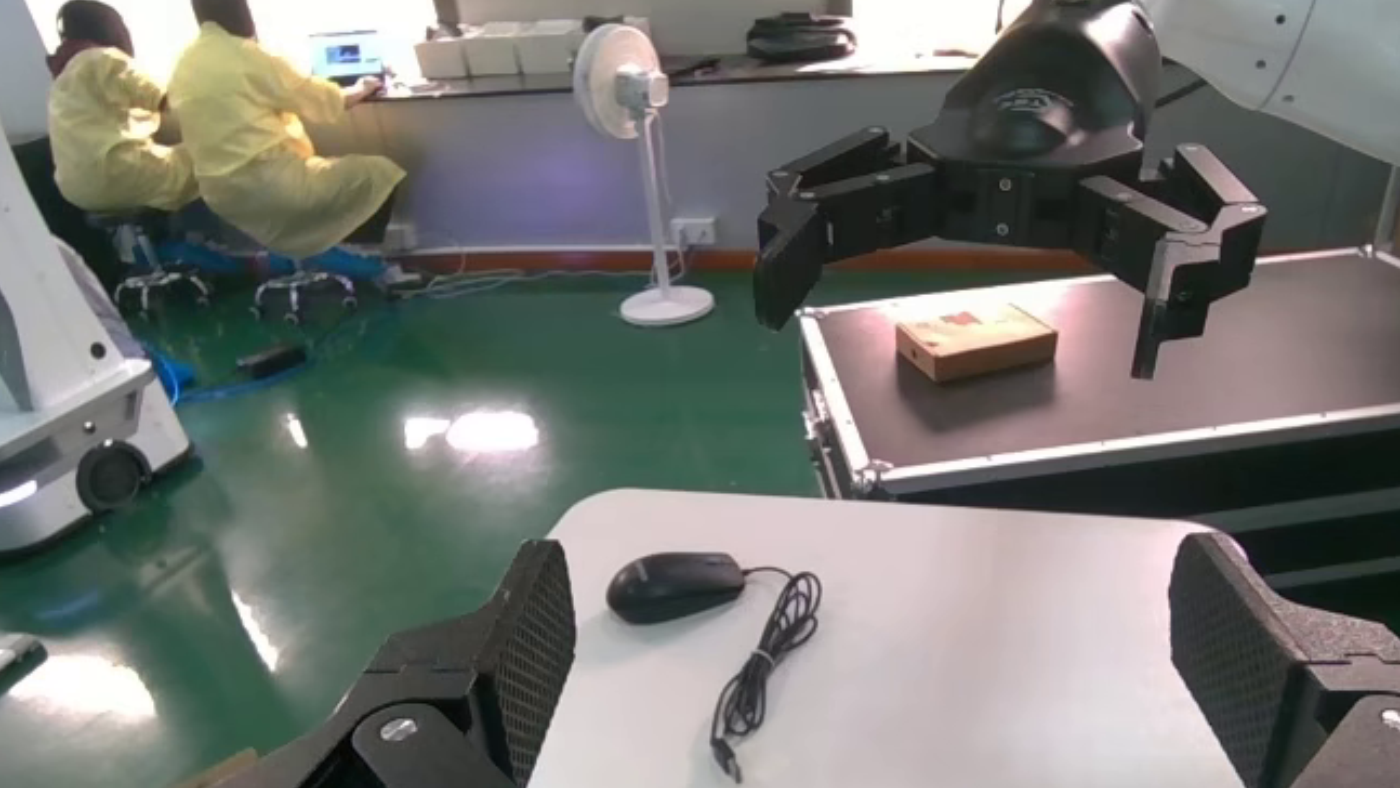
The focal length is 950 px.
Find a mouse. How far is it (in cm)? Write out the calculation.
Location: (669, 587)
Edge pixels: (606, 599), (742, 571)
Apparent size = √((742 − 606)² + (599 − 571)²) = 139 px
Actual size ≈ 10.6 cm
Depth = focal length × actual size ÷ apparent size = 950 × 10.6 ÷ 139 = 72.4 cm
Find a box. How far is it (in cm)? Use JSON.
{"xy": [957, 345], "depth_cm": 162.3}
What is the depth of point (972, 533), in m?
0.791
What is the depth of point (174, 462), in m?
2.506
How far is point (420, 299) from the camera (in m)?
3.545
